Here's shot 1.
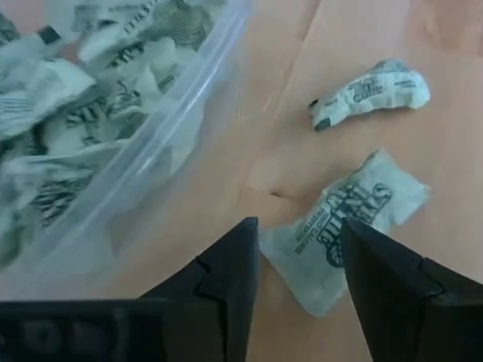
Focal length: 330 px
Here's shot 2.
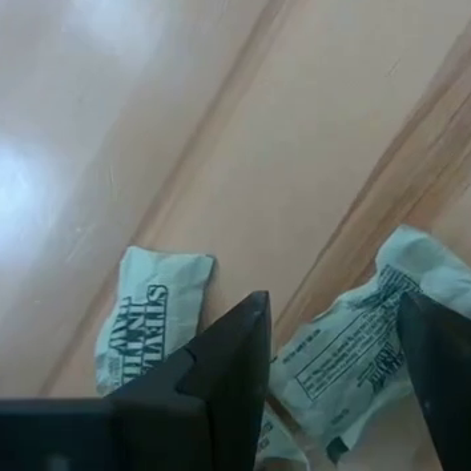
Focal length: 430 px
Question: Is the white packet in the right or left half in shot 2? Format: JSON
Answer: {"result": "right"}

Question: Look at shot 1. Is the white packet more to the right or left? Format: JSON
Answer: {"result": "right"}

